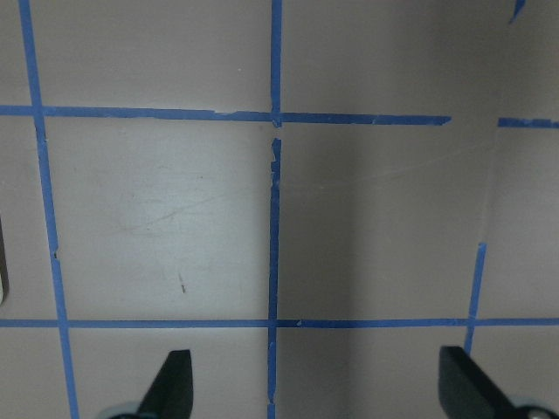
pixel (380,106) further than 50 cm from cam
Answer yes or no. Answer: No.
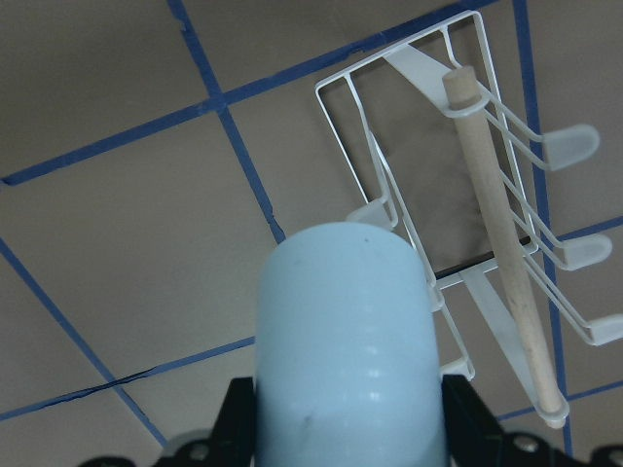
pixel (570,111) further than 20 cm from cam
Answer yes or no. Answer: Yes.
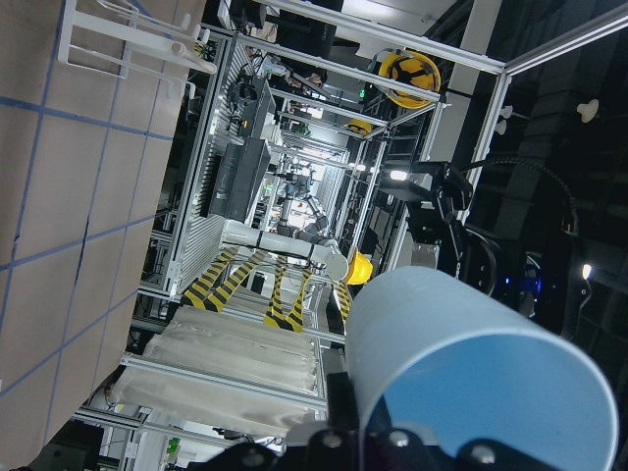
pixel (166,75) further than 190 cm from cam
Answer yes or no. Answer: No.
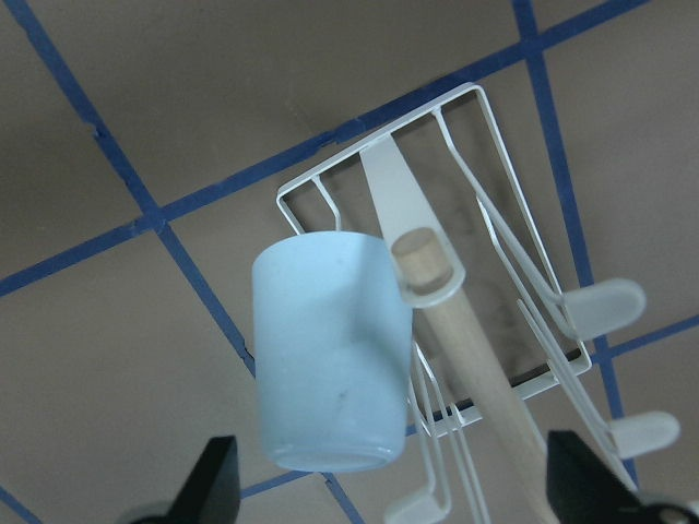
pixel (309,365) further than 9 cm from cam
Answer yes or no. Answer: Yes.
